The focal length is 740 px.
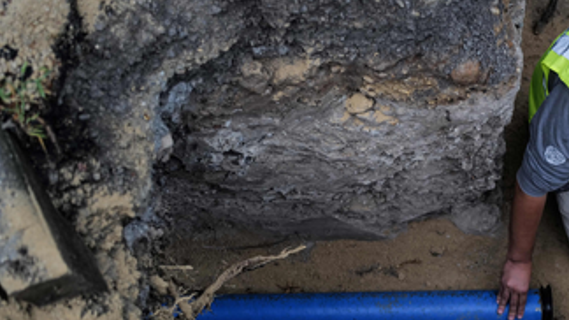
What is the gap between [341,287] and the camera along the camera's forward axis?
3249 millimetres

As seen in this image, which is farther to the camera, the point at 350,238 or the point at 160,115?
the point at 350,238

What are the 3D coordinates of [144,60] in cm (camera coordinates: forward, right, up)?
(230, -40, 29)

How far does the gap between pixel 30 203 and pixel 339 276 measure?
1.57 metres

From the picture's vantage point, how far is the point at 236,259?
333 cm

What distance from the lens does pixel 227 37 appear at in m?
2.33

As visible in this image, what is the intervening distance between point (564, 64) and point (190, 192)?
4.92 feet

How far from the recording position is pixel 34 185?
2.10 m

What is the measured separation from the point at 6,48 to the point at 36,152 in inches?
11.6

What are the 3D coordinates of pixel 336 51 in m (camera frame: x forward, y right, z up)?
(2.37, 0.17, 0.34)

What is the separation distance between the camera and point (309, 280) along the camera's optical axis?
10.8 ft

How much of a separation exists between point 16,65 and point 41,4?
0.20 meters

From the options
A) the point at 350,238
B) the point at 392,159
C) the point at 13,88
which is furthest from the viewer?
the point at 350,238

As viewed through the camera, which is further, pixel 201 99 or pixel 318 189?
pixel 318 189

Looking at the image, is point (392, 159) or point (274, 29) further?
point (392, 159)

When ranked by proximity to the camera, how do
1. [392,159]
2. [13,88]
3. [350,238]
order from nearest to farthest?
[13,88] → [392,159] → [350,238]

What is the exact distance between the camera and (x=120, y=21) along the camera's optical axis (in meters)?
2.27

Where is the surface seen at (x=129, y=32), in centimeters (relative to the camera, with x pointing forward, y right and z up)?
(227, -43, 36)

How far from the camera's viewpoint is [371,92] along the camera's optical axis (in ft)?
8.14

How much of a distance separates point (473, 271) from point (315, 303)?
0.76 metres

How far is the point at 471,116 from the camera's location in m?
2.51

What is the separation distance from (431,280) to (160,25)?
1638 mm

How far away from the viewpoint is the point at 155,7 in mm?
2284
